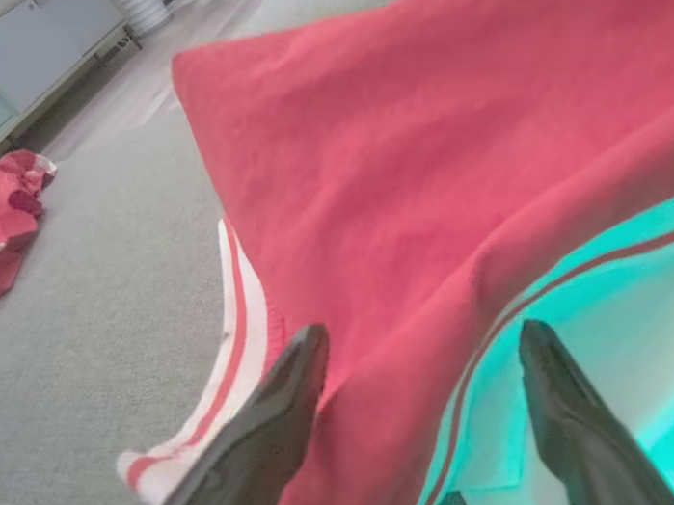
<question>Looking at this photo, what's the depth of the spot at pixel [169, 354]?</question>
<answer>Close to 0.203 meters.</answer>
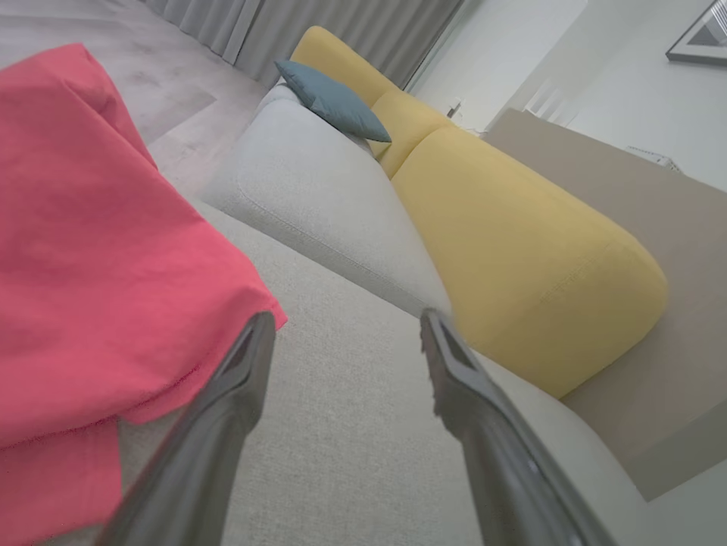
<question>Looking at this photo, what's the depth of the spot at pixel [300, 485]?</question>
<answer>Close to 0.228 meters.</answer>
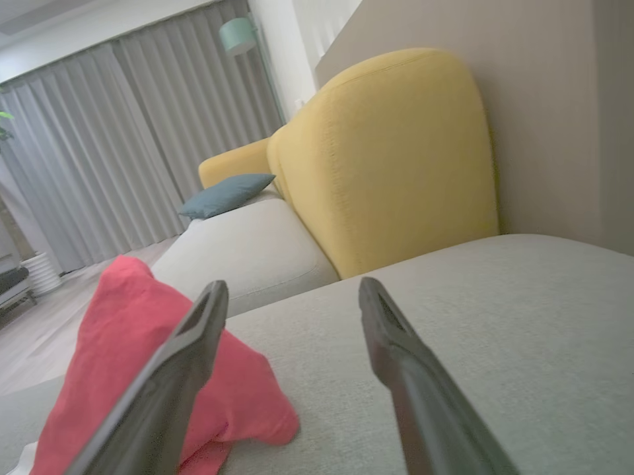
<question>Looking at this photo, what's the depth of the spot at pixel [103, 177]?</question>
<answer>Close to 3.480 meters.</answer>
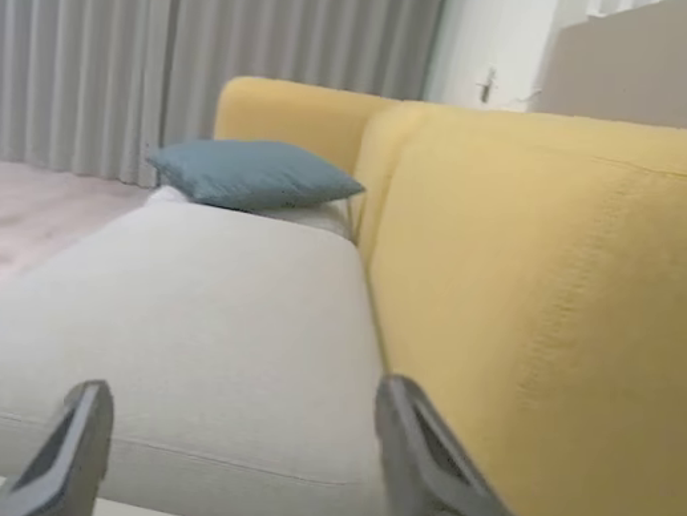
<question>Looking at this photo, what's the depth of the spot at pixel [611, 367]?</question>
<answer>Close to 0.501 meters.</answer>
